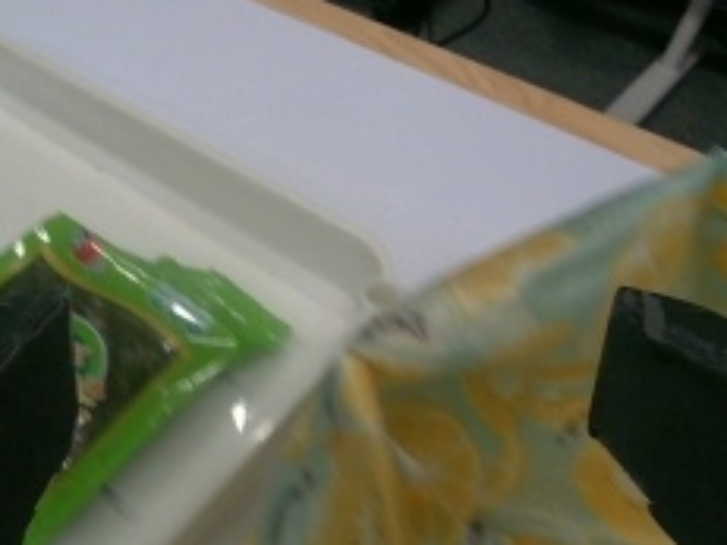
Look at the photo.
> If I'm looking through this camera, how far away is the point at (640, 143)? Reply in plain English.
Relative to the camera, the point at (640, 143) sits at a depth of 43.3 cm.
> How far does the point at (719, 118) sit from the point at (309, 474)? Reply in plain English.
The straight-line distance between the point at (309, 474) and the point at (719, 118) is 164.0 cm.
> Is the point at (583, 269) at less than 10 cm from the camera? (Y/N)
N
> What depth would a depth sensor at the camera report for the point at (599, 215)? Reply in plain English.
From the lens, the point at (599, 215) is about 16.8 cm away.
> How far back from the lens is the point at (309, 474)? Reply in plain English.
The z-distance from the camera to the point at (309, 474) is 15.9 cm.
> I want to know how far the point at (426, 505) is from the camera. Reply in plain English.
Seen from the camera, the point at (426, 505) lies at a depth of 20.5 cm.
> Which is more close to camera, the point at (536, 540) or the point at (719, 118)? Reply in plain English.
Weighing the point at (536, 540) against the point at (719, 118) for camera distance, the nearer is the point at (536, 540).
